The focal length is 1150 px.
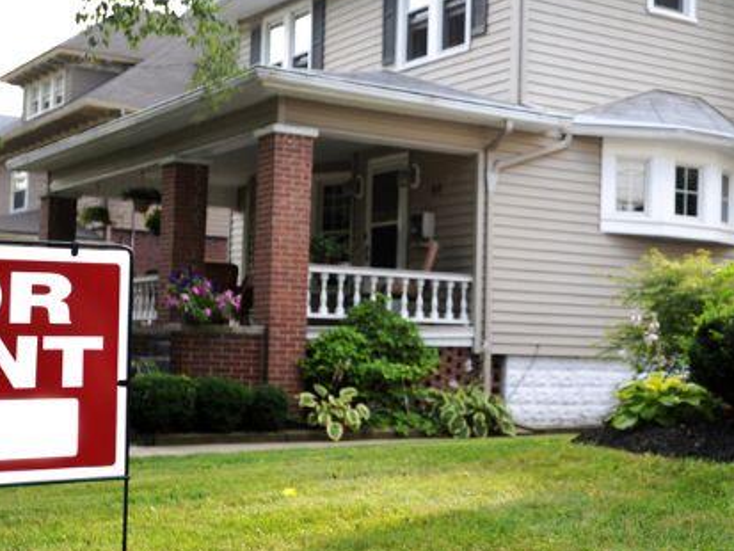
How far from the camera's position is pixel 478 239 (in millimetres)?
15341

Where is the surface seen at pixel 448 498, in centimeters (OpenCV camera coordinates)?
(48, 132, 683)

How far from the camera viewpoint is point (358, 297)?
47.0 ft

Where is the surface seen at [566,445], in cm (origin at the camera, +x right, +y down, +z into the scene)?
(152, 129, 885)

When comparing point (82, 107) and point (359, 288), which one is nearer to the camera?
point (359, 288)

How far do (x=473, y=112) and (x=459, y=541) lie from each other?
372 inches

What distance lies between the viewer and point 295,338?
13.4 metres

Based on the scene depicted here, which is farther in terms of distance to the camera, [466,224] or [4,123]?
[4,123]

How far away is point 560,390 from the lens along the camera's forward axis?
53.3 feet

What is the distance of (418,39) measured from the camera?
18.0 m

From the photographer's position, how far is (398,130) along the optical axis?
47.0 ft

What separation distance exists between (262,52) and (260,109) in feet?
27.7

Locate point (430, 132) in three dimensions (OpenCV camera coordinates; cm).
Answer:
(81, -181, 1462)

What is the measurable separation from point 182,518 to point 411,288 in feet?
31.3

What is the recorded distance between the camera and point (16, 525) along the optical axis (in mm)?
6310

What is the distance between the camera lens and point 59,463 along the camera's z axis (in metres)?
4.06

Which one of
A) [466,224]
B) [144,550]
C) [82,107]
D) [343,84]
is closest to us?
[144,550]

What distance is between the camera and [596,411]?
54.8ft

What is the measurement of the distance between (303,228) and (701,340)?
5.95 meters

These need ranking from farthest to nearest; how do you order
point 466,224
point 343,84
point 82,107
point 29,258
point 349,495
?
point 82,107 → point 466,224 → point 343,84 → point 349,495 → point 29,258

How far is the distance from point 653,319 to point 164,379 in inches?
217

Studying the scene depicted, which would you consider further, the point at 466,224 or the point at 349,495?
the point at 466,224

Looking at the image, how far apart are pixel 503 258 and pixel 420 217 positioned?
5.00 ft
